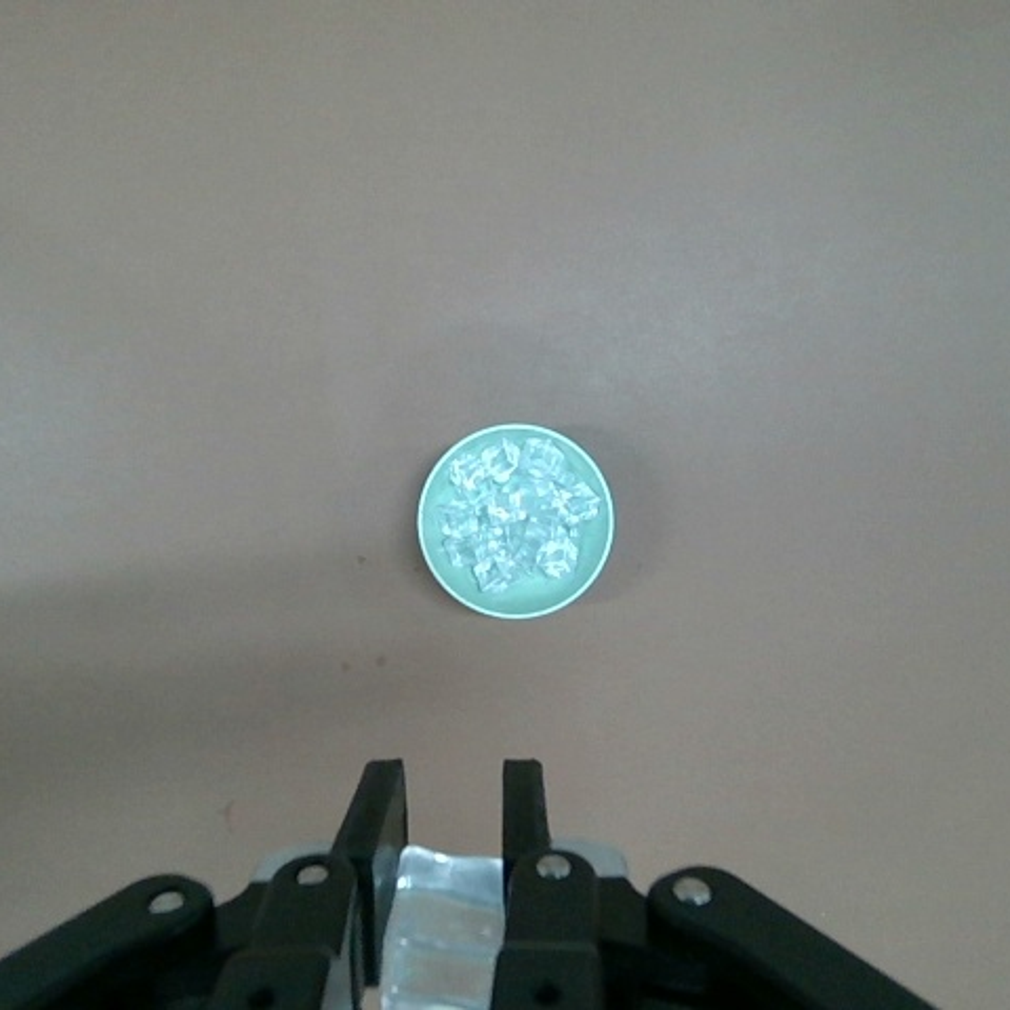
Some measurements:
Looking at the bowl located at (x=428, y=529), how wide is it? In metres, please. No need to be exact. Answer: 0.14 metres
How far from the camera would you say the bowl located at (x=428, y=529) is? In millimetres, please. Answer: 581 millimetres
